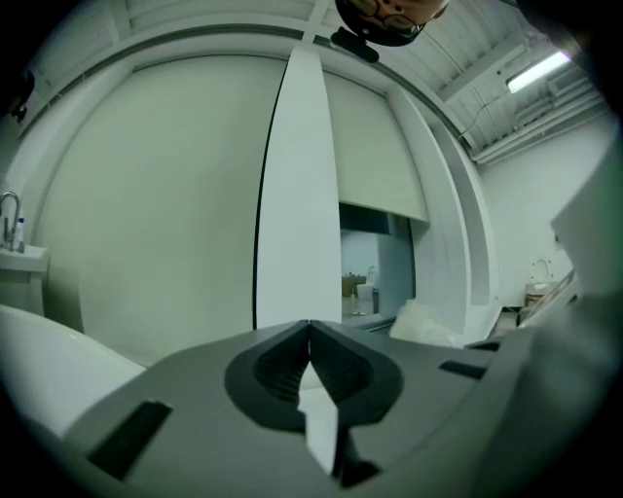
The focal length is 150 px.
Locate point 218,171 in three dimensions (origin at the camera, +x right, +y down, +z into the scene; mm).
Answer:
(-371, -312, 489)

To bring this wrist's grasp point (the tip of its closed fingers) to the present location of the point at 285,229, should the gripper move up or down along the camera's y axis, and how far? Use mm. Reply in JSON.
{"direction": "up", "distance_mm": 104}

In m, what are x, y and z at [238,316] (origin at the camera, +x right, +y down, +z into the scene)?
(-0.249, 0.228, 0.443)

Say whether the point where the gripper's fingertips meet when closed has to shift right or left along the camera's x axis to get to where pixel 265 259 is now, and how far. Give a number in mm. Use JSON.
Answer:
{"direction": "left", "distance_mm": 113}

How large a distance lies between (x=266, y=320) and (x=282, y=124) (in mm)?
632

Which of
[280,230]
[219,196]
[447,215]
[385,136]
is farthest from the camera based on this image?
[385,136]

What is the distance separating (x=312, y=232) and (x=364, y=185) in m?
0.469

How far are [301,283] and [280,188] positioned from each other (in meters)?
0.256

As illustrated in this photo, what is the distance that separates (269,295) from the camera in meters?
0.313

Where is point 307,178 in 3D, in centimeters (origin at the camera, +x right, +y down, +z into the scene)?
(-1.3, -20.9, 40.5)

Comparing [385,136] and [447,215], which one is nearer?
[447,215]

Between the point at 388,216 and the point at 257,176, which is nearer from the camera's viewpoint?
the point at 257,176

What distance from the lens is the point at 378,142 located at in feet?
2.785

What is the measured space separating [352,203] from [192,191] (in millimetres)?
657

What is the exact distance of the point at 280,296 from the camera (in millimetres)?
323

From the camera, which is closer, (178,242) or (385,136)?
(178,242)

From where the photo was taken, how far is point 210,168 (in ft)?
1.574

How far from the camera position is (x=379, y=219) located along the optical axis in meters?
1.093

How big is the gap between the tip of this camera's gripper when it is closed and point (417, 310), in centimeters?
16.1

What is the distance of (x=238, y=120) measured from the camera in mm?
551

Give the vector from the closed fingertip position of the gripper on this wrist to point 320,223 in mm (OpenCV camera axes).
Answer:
(17, -125, 282)

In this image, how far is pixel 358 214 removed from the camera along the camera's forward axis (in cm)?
101.4

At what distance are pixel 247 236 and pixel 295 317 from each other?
32.6 cm

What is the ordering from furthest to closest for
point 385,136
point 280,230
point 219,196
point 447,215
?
1. point 385,136
2. point 447,215
3. point 219,196
4. point 280,230

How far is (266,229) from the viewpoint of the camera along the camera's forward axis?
0.341m

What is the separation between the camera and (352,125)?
80.3 cm

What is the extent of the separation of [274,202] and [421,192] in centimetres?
105.6
